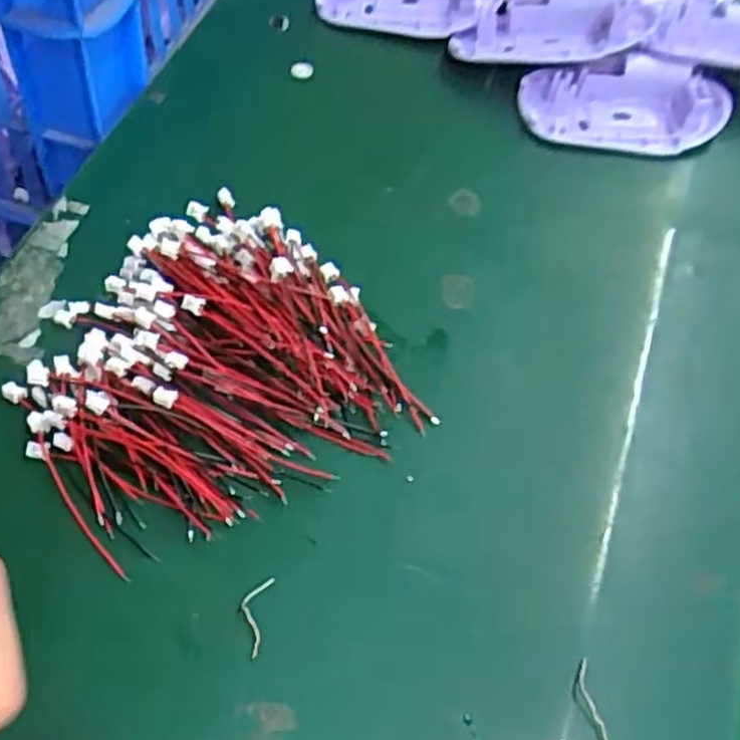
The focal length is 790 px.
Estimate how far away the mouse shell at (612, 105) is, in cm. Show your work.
Opposite edges: (517, 89), (730, 116)
True size ≈ 10.1 cm
Apparent size = √((730 - 517)² + (116 - 89)²) = 215 px
Depth = focal length · true size / apparent size = 790 · 10.1 / 215 = 37.1 cm
